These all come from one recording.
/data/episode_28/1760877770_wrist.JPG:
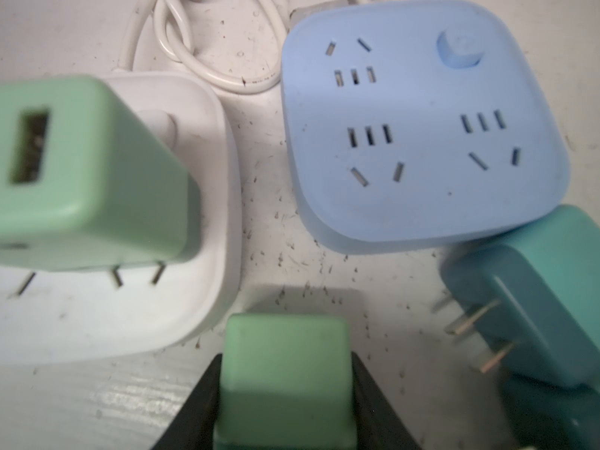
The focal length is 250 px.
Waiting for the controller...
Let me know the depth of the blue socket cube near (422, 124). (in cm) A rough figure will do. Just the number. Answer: 9
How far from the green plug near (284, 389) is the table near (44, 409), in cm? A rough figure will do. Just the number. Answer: 10
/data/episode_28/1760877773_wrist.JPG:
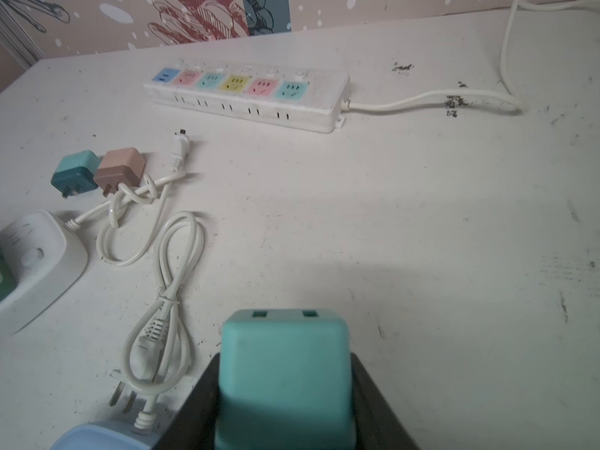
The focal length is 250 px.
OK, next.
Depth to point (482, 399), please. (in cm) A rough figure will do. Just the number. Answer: 17
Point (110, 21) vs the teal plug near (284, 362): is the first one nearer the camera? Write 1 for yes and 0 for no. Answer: 0
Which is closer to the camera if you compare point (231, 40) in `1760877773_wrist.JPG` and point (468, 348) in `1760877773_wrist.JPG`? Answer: point (468, 348) in `1760877773_wrist.JPG`
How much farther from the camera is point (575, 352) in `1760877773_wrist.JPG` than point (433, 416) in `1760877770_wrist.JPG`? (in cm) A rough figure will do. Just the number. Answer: 8
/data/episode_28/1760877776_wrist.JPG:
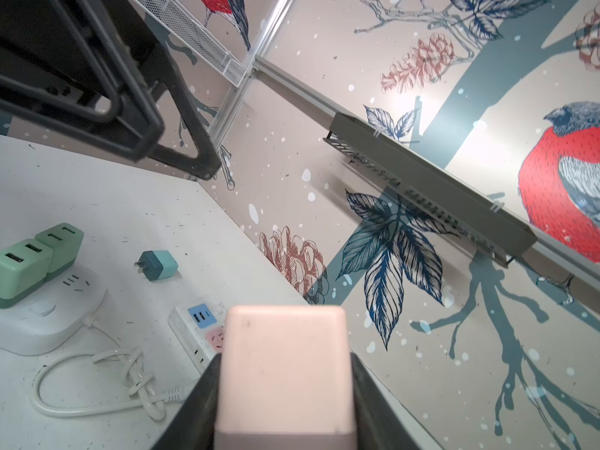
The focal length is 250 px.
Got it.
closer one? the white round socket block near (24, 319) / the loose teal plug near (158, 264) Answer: white round socket block
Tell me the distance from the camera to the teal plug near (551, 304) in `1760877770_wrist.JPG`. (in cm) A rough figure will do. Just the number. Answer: 8
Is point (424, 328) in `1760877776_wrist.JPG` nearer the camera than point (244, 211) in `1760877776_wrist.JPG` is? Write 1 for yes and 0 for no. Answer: 1
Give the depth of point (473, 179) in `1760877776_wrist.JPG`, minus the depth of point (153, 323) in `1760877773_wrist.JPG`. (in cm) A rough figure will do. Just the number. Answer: 38
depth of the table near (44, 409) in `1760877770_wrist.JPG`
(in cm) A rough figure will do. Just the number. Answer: 9
